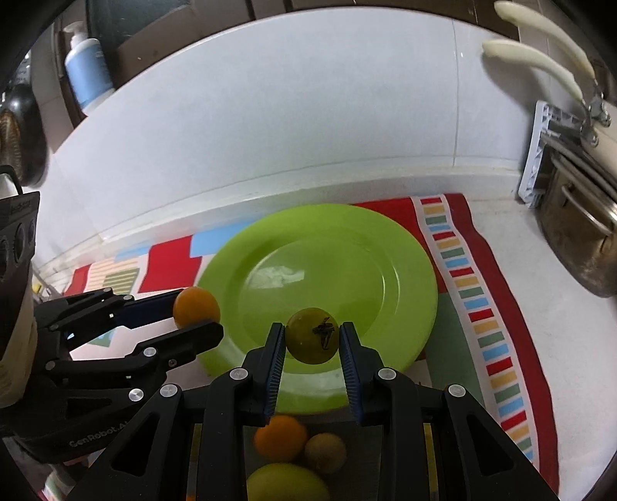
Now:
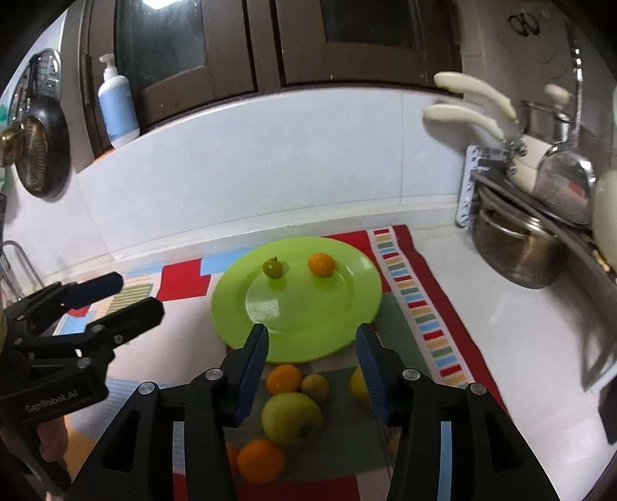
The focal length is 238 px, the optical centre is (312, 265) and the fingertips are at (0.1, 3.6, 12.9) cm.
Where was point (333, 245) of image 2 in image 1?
[366, 217]
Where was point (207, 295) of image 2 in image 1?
[196, 284]
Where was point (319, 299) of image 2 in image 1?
[346, 294]
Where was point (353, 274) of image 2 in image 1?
[393, 260]
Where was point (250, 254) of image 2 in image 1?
[251, 228]
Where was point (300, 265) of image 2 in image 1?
[320, 245]
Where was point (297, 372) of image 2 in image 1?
[301, 429]
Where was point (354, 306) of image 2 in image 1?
[396, 310]
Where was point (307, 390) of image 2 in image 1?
[312, 458]
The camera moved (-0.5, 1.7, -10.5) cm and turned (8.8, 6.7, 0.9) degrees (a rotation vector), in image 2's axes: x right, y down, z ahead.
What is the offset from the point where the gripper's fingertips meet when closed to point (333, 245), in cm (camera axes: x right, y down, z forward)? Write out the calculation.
Same point in image 1: (366, 217)
Lens distortion: small
Corrected for the turn = (366, 217) rotated by (-8.8, -6.7, -0.9) degrees = (336, 254)
Shift in y = 254 − 245 = 9 px, too small to triangulate
Depth ≈ 36.4 cm
Right of the camera = (x − centre x) × depth / focal length = (333 − 312) × 36.4 / 238 = 3.2 cm
Down from the camera = (y − centre y) × depth / focal length = (245 − 265) × 36.4 / 238 = -3.1 cm
Offset = (right, down, depth) − fingertips = (3.2, -3.1, 36.4) − (0.1, 3.6, 12.9) = (3.1, -6.7, 23.5) cm
If I closed now, would that point be between the fingertips? no
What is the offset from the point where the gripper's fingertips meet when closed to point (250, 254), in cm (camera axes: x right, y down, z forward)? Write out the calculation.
Same point in image 1: (251, 228)
Lens distortion: small
Corrected for the turn = (251, 228) rotated by (-8.8, -6.7, -0.9) degrees = (221, 265)
Shift in x = 221 − 250 = -29 px
Pixels from centre = 221 − 312 = -91 px
Depth = (focal length × move right − pixels from centre × move ahead) / shift = (238 × (-0.5) − (-91) × (-10.5)) / (-29) = (-119 − 955.5) / (-29) = -1074.5 / (-29) = 37.1 cm
Right of the camera = (x − centre x) × depth / focal length = (250 − 312) × 37.1 / 238 = -9.7 cm
Down from the camera = (y − centre y) × depth / focal length = (254 − 265) × 37.1 / 238 = -1.7 cm
Offset = (right, down, depth) − fingertips = (-9.7, -1.7, 37.1) − (0.1, 3.6, 12.9) = (-9.8, -5.3, 24.2) cm
If I closed now, would that point be between the fingertips? no
